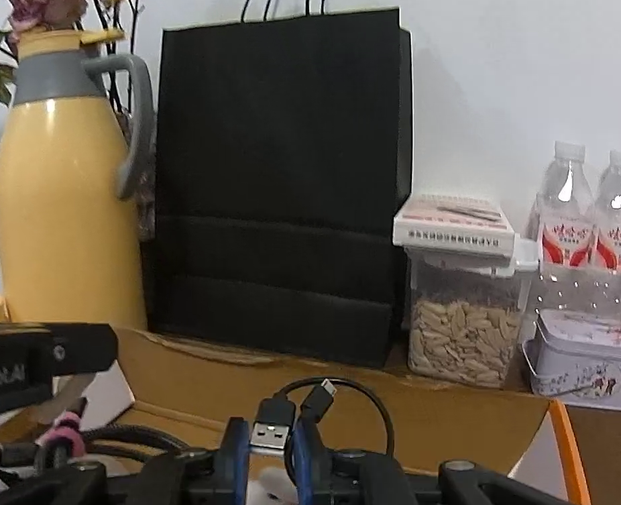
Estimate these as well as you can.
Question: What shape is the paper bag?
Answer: It is an upright rectangle.

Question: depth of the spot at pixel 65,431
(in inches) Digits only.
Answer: 8

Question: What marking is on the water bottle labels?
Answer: Red and white print

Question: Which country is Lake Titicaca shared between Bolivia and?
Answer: Lake Titicaca is shared between Bolivia and Peru.

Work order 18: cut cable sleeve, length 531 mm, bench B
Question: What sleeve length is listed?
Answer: 531 mm

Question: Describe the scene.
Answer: A gripper holds a short USB cable over an open cardboard box. Behind it, a yellow jug, a black paper bag, a clear container of seeds and plastic bottles stand against a white wall.

